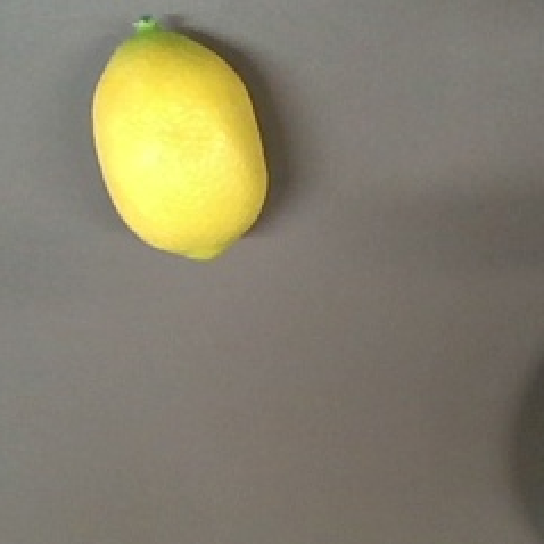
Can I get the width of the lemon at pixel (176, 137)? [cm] 6.1 cm
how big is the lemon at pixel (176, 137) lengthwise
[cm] 9.5 cm
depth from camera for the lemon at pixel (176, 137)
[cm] 31.6 cm
